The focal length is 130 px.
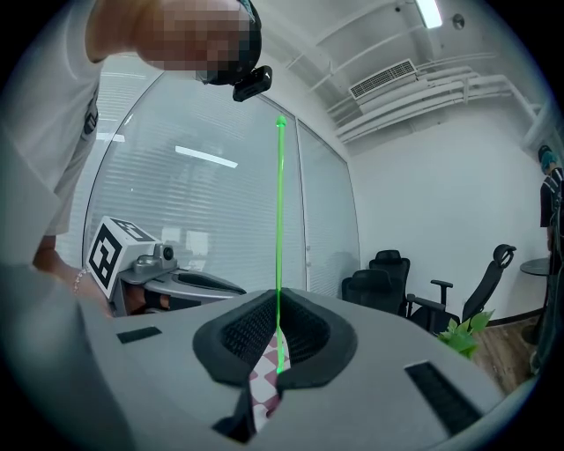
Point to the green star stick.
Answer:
(280, 219)

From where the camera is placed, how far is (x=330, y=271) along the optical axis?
3.310ft

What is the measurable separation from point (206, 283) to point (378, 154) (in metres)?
2.36

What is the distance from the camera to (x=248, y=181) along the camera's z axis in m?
0.66

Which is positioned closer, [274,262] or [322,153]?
[274,262]

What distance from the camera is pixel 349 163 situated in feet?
5.75

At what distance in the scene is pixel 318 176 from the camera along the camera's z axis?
1.10 meters

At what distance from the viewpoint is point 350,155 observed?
186.0cm

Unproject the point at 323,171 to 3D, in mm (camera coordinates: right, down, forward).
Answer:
(404, -495, 1190)

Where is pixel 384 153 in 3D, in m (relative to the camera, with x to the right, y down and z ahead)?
(1.495, -1.006, 1.508)

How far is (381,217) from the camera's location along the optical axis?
4.989ft

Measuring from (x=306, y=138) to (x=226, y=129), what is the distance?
2.519ft

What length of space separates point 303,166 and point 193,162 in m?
0.78

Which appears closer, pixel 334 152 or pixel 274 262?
pixel 274 262

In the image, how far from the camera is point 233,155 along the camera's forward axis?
62.7 centimetres

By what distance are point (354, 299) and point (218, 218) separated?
3.765 feet

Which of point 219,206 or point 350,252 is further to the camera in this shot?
point 350,252

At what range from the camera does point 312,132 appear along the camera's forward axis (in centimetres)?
120.8
